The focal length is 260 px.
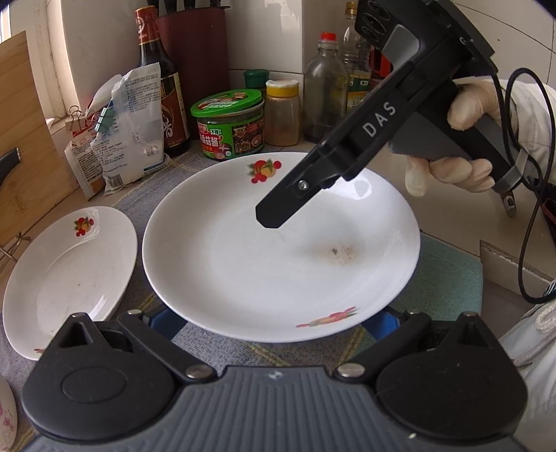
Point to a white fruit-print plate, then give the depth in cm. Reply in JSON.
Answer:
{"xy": [243, 264], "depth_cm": 16.9}

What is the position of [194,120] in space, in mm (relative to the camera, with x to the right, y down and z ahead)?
(-131, -183, 378)

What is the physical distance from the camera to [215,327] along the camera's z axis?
0.349ft

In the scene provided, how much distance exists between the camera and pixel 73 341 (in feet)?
0.22

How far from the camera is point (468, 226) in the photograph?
0.26 meters

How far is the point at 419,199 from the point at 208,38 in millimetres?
397

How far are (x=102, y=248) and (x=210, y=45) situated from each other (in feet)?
1.13

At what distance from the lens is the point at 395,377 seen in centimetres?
5.3

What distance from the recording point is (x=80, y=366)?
0.05 meters

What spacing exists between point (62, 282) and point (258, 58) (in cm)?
43.3

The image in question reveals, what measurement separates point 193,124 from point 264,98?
0.12 meters

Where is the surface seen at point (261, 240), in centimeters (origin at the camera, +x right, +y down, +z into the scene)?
(-1.0, 0.5, 18.5)

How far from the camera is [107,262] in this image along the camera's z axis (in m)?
0.22

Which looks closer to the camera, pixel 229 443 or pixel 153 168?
pixel 229 443

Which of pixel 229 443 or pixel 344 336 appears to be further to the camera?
pixel 344 336

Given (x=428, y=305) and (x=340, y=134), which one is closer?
(x=340, y=134)

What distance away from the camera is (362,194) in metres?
0.19

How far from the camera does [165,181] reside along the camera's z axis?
0.32 meters
